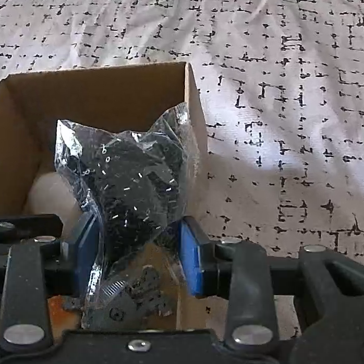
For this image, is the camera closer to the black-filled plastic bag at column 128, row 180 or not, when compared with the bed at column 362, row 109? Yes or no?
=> yes
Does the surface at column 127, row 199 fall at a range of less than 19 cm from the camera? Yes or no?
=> yes
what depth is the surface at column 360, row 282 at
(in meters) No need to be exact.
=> Approximately 0.08 m.
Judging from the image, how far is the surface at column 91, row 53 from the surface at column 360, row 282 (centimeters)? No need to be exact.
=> roughly 43 cm
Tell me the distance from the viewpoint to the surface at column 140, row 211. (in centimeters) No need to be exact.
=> The camera is 14 cm from the surface at column 140, row 211.
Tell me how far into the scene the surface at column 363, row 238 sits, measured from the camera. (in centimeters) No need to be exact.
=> It's roughly 29 cm from the lens.
